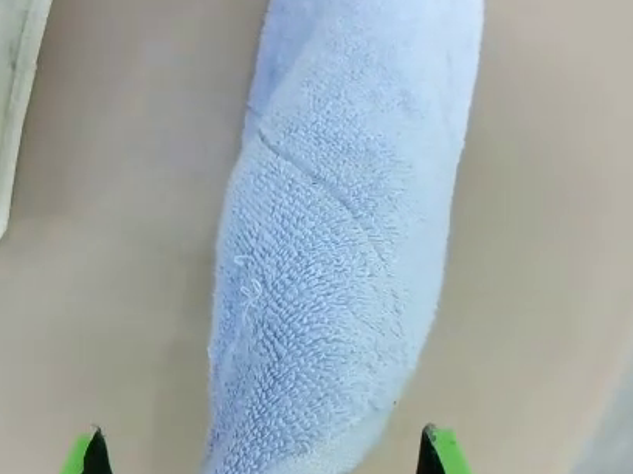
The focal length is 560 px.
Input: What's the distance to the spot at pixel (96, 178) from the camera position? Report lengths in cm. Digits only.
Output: 26.1
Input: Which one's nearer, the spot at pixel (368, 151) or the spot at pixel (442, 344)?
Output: spot at pixel (368, 151)
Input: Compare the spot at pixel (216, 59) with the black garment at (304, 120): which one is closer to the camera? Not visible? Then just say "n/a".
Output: n/a
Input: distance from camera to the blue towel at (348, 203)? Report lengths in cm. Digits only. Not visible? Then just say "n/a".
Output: 13.7
